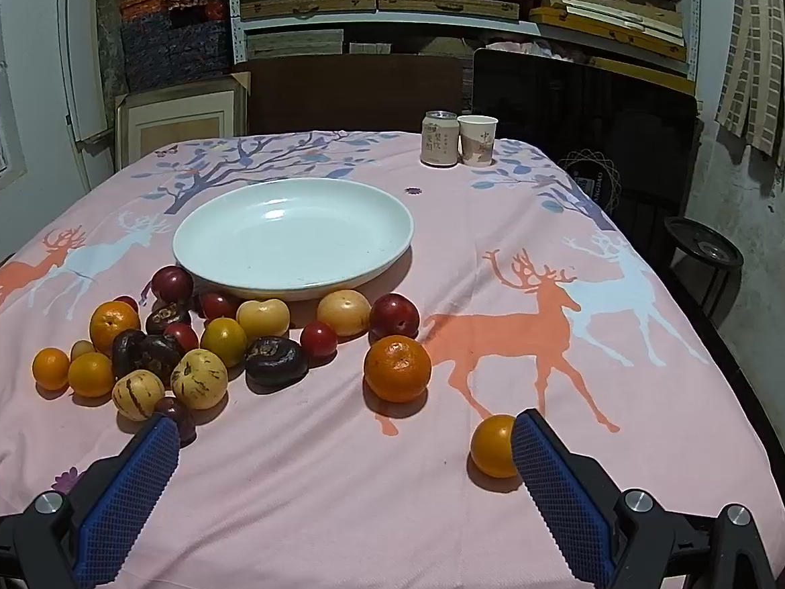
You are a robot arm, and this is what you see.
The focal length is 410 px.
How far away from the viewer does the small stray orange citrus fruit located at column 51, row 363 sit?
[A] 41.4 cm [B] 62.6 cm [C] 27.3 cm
[C]
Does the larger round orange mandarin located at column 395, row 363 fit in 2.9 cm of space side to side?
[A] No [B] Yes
[A]
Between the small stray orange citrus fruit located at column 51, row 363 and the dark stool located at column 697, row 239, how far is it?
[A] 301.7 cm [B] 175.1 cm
[B]
